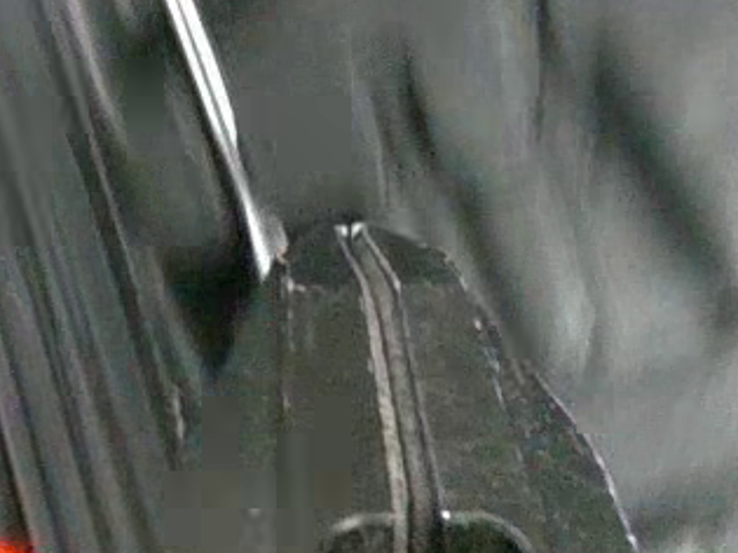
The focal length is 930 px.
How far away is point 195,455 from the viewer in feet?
0.207

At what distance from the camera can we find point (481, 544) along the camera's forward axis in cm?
6.2

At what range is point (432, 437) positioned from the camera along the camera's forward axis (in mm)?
66

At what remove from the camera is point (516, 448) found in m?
0.067

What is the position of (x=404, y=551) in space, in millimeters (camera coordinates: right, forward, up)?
(2, 62, -18)

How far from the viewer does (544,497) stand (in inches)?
2.53

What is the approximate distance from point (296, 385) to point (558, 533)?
0.067 ft

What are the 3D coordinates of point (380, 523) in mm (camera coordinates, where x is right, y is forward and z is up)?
(1, 61, -16)

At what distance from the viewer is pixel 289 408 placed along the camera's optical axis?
66 millimetres

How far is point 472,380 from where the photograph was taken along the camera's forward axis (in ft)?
0.235

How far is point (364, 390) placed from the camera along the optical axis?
2.70 inches

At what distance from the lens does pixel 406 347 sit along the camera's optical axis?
0.239 ft

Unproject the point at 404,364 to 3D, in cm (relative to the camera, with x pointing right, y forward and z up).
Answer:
(0.3, 7.2, -0.7)
